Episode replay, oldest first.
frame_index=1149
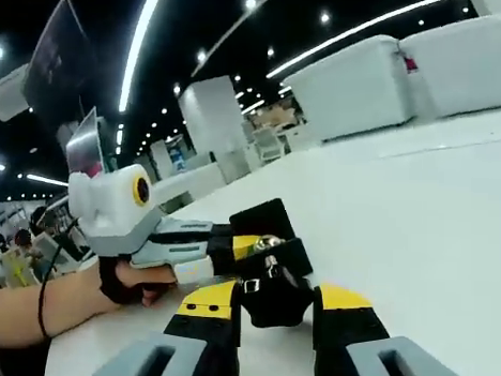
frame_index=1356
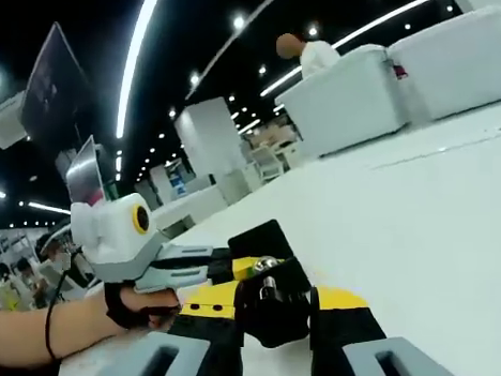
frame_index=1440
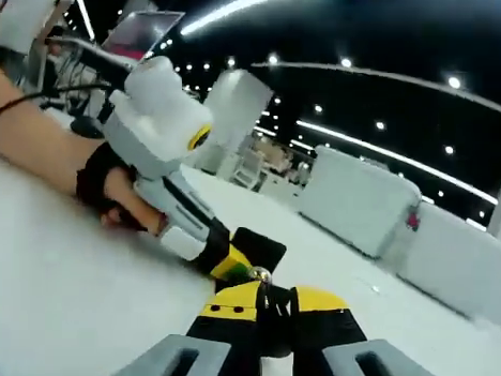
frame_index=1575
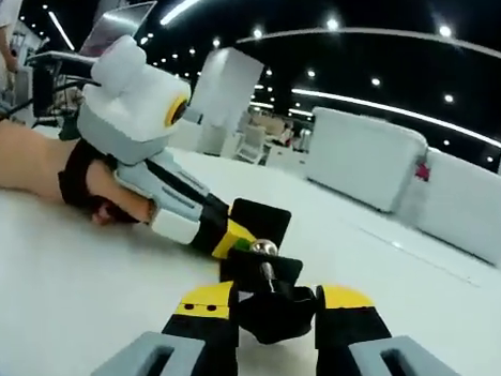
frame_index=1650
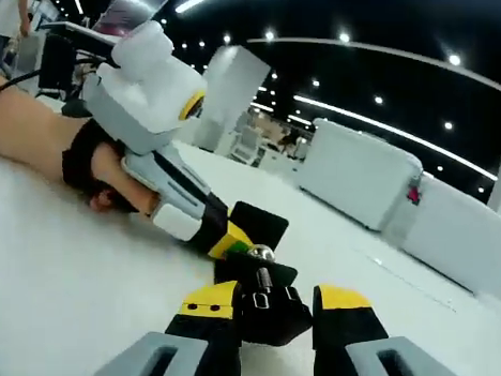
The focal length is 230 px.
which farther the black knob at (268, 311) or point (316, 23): point (316, 23)
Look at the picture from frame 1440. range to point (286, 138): 4.88 m
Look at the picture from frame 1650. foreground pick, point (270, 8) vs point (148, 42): point (148, 42)
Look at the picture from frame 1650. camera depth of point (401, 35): 1.87 m
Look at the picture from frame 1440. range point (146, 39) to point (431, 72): 3.03 m
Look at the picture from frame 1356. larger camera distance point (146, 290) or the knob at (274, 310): point (146, 290)
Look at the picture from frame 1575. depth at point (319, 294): 0.09 m
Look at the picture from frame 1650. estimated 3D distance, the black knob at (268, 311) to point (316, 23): 3.63 m
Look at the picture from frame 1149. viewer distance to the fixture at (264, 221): 0.20 m
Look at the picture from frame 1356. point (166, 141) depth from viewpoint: 4.95 m
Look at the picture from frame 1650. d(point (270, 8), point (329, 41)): 1.08 m
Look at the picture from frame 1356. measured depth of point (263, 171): 3.57 m
